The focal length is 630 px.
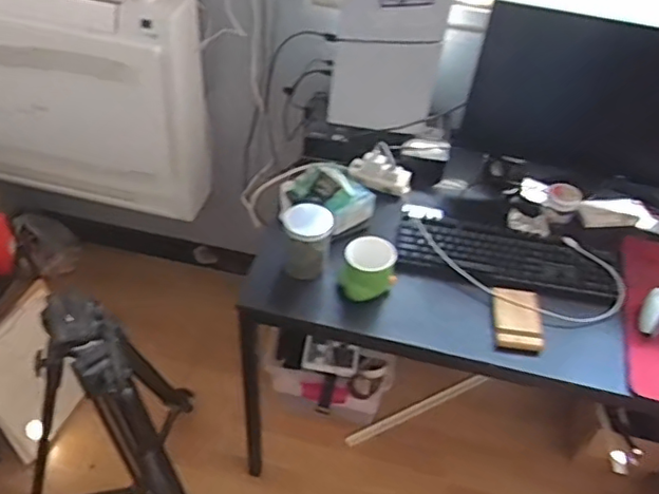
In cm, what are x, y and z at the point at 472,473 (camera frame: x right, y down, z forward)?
(40.5, 64.1, 178.4)

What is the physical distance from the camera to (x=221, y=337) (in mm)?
2166

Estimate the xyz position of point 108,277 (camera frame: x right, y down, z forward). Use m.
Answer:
(-0.746, 0.102, 2.131)

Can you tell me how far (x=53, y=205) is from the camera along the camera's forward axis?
2.126 m

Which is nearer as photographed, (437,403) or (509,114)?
(509,114)

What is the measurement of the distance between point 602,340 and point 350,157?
656 mm

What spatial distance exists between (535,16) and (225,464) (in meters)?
1.338

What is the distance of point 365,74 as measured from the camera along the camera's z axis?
4.616ft

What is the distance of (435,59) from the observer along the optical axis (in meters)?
1.328

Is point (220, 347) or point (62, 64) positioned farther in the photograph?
point (220, 347)

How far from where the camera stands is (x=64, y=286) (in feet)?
6.759

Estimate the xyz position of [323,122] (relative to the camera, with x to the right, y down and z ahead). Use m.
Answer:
(-0.014, -0.289, 1.472)

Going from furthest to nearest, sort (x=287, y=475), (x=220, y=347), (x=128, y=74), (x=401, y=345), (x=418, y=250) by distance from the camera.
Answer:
(x=220, y=347) → (x=287, y=475) → (x=128, y=74) → (x=418, y=250) → (x=401, y=345)

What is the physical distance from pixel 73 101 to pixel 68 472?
0.973m

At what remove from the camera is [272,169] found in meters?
1.582

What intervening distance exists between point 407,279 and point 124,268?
4.141ft

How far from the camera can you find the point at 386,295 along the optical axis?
3.896ft

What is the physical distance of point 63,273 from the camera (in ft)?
6.766

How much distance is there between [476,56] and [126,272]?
54.22 inches

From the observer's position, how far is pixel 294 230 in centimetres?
113.0

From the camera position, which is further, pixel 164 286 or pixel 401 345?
pixel 164 286

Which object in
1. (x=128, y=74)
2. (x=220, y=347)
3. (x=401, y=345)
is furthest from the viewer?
(x=220, y=347)

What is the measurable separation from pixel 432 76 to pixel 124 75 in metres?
0.699
